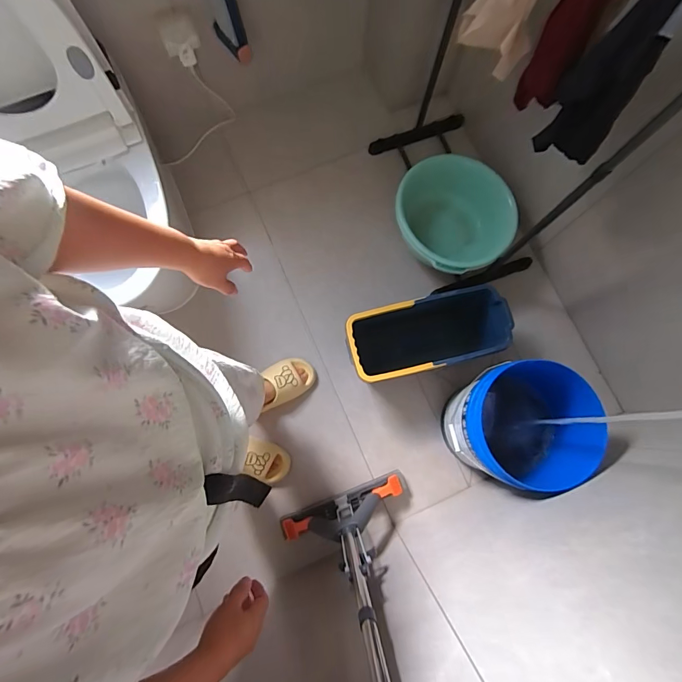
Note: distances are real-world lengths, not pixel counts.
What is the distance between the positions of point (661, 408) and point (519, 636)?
997mm

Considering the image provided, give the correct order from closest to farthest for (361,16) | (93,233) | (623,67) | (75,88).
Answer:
(93,233) < (623,67) < (75,88) < (361,16)

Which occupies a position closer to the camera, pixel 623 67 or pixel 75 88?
pixel 623 67

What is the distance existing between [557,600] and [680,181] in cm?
92.1

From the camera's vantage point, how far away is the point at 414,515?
1.264 meters

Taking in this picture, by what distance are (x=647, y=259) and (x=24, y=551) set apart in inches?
53.59

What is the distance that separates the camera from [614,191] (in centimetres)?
103.6

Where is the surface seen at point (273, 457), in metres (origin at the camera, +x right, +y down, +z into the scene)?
(-0.203, 0.347, 1.214)

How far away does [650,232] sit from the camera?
1.043 meters

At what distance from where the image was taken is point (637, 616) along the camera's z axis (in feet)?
1.606

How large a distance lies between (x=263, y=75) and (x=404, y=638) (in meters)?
1.790

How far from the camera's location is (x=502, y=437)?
1.146 metres

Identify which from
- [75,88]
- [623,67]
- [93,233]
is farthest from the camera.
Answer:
[75,88]

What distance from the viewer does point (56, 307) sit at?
0.717 feet

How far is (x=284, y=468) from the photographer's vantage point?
1274 millimetres

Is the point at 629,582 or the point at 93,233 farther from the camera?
the point at 629,582

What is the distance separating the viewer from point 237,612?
1.591ft

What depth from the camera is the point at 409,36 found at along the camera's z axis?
138.5 cm

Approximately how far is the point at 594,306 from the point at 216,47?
5.189ft

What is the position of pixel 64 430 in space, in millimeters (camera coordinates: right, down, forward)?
(-162, 53, 238)

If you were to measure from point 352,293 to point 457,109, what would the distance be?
0.848 m

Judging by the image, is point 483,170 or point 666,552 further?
point 483,170

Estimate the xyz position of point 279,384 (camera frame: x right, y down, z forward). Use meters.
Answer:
(-0.191, 0.136, 1.260)
